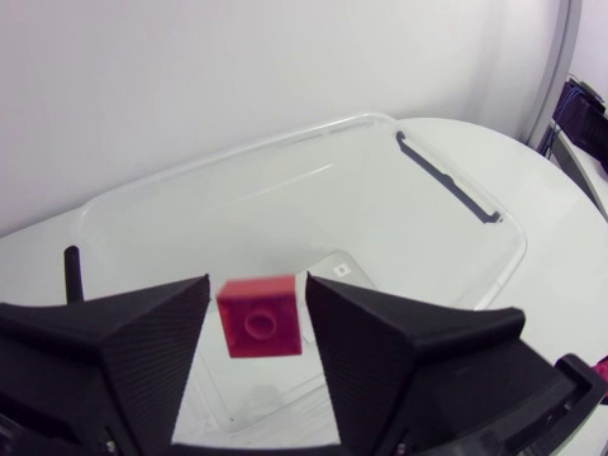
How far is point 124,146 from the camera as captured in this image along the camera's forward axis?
1.188 ft

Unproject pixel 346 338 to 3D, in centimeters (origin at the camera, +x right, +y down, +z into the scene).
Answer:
(1.2, 2.9, 7.0)

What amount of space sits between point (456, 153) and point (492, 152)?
0.132 m

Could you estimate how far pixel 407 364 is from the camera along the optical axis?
0.147ft

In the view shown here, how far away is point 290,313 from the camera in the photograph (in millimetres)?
97

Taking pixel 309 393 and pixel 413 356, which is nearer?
pixel 413 356

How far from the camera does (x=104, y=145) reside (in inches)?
13.43

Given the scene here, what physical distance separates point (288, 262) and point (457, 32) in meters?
0.695

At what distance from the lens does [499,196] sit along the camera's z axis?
0.468 m

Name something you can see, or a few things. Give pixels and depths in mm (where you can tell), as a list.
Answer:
- clear container (370,179)
- red brick (262,321): 96 mm

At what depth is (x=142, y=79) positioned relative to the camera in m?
0.306

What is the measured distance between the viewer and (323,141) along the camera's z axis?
236 mm

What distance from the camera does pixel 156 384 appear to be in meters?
0.055

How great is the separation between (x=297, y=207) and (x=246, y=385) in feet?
0.603

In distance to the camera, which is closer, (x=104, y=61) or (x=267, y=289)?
(x=267, y=289)

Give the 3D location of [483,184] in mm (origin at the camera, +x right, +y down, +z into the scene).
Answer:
(361, -77, 488)

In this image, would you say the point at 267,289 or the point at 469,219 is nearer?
the point at 267,289

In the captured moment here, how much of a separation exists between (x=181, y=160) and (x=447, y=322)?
1.543ft
